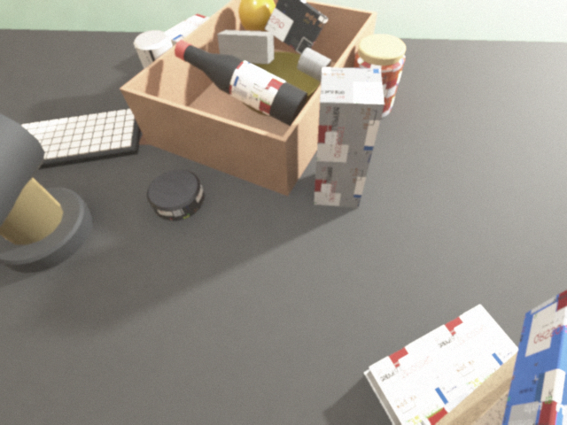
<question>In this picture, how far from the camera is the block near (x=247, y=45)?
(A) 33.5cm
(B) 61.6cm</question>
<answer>(B)</answer>
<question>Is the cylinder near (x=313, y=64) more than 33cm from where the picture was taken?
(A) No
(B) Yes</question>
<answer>(B)</answer>
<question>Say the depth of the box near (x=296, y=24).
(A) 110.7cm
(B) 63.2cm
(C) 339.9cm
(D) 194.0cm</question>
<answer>(B)</answer>
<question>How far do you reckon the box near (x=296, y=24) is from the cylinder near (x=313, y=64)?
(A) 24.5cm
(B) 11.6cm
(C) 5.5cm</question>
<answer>(B)</answer>
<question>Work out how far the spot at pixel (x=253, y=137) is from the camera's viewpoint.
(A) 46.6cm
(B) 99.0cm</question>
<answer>(A)</answer>
